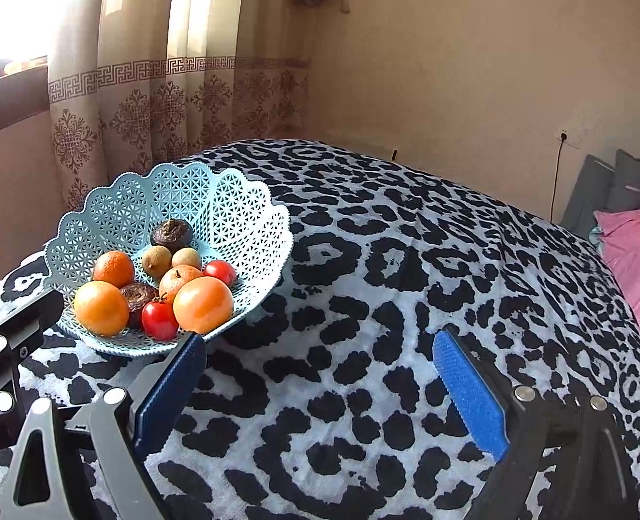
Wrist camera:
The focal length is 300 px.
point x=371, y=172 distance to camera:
466 mm
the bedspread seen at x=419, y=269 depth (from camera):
292 mm
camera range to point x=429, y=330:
239 mm
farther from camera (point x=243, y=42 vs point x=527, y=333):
point x=243, y=42
